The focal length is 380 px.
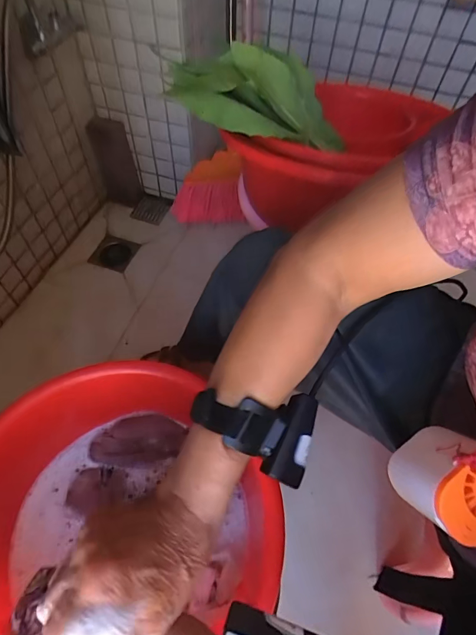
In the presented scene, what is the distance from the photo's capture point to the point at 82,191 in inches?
37.51

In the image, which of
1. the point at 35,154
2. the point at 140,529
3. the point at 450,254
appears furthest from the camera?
the point at 35,154

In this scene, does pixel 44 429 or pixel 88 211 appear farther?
pixel 88 211

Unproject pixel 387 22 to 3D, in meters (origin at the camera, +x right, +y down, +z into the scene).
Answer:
(0.316, -0.626, 0.809)

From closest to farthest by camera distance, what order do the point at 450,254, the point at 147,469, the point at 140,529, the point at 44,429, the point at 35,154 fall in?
the point at 450,254
the point at 140,529
the point at 44,429
the point at 147,469
the point at 35,154

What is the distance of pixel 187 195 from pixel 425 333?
74.9 cm

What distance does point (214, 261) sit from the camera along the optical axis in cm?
93.8

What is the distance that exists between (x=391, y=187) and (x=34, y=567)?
1.764ft

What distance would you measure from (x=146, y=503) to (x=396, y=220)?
24.8 centimetres

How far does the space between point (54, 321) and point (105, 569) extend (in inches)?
29.65

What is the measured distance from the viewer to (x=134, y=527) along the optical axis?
0.246 metres

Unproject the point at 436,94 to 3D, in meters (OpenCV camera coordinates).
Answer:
(0.457, -0.512, 0.878)

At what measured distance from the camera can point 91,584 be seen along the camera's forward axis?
0.209 m

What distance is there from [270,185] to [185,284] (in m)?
0.430

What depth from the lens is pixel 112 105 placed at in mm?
869

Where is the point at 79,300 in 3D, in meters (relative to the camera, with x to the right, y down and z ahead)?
(-0.380, -0.040, 0.916)

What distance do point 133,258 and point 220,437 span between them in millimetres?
756

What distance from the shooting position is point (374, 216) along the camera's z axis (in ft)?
0.760

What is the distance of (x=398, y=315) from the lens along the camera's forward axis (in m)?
0.359

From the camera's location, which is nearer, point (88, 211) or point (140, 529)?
point (140, 529)

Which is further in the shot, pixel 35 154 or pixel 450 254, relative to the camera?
pixel 35 154

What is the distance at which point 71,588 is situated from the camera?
220 mm

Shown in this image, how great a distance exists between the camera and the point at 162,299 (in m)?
0.858
